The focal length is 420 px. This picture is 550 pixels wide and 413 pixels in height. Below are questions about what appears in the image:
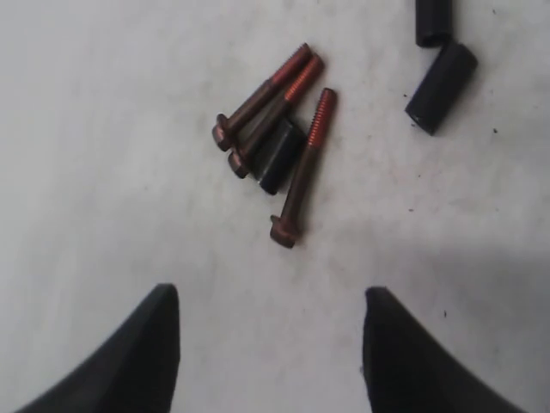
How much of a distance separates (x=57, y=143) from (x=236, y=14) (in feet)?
0.544

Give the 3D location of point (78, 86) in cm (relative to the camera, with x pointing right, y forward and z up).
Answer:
(-15.0, 30.6, 7.2)

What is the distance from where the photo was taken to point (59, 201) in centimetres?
30.6

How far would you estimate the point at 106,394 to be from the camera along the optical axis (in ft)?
0.242

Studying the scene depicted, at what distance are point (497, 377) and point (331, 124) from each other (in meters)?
0.138

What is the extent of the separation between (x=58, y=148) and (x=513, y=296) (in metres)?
0.303

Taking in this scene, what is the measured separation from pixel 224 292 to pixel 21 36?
263 millimetres

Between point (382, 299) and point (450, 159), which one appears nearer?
point (382, 299)

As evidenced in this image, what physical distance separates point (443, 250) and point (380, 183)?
0.138ft

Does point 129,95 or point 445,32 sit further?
point 129,95

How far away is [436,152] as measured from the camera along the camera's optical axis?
0.645ft

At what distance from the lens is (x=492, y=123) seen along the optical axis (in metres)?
0.188

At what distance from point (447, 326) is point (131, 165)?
8.34 inches

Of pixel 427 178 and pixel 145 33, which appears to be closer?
pixel 427 178

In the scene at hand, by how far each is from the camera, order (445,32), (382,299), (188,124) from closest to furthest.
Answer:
(382,299) < (445,32) < (188,124)

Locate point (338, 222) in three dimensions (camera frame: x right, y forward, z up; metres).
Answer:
(0.026, 0.216, -0.018)

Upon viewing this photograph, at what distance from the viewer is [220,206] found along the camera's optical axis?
0.249 m

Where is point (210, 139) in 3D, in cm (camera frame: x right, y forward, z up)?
(-4.6, 25.4, 2.8)

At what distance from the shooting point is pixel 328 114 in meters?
0.218

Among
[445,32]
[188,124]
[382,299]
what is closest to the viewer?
[382,299]

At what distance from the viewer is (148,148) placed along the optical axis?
276mm

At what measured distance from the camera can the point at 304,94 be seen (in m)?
0.226

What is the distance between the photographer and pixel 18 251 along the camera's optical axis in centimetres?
32.3
